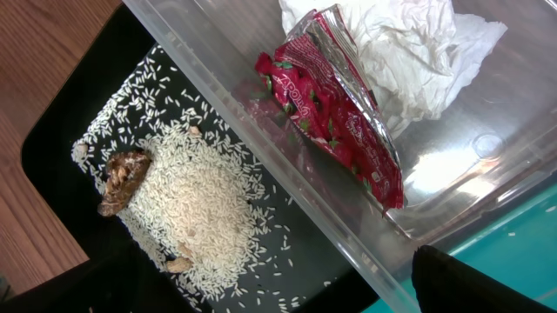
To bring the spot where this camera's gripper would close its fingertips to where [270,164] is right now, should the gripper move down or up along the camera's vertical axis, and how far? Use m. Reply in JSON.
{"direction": "up", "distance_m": 0.031}

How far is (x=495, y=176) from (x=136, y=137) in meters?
0.285

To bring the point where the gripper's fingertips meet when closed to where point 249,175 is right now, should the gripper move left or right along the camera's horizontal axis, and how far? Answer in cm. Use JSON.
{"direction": "left", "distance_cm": 2.4}

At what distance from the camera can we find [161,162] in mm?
250

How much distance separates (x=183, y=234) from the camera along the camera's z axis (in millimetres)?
251

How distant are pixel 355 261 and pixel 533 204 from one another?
0.138 meters

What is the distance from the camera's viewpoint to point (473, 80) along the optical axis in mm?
186

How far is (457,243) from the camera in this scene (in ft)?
0.615

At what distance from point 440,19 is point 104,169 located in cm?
29.5

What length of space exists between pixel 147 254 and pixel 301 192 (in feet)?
0.697

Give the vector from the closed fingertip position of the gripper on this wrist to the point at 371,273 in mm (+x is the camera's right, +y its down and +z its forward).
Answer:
(38, 14, 20)

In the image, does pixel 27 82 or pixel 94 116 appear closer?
pixel 94 116

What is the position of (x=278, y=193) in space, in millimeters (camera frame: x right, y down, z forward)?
(-1, 29, 228)

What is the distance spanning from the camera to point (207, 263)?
249 millimetres

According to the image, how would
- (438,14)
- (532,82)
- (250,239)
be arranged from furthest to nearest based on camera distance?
(250,239) > (532,82) > (438,14)

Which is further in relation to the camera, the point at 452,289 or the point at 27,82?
the point at 27,82

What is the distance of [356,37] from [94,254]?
259 millimetres

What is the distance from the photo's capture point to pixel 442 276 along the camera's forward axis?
0.260ft

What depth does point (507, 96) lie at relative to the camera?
18.2cm

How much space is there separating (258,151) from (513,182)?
17.3 centimetres

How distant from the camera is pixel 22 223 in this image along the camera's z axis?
0.308 metres

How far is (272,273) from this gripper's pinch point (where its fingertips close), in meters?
0.154

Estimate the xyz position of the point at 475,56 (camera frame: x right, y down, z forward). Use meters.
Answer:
(0.120, -0.061, 0.171)

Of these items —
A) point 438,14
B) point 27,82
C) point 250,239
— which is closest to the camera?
point 438,14

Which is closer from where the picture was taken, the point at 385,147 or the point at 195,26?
the point at 385,147

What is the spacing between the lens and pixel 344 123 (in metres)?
0.164

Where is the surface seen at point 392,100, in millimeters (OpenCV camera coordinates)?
(70, -36, 175)
